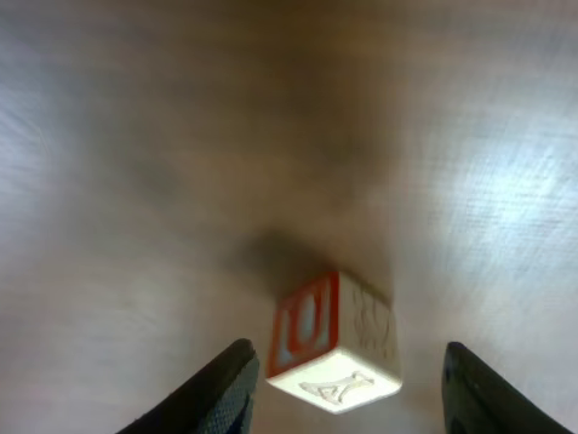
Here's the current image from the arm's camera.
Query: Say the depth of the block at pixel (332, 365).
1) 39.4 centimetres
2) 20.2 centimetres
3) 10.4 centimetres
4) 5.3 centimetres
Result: 3)
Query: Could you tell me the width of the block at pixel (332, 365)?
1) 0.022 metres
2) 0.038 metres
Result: 2)
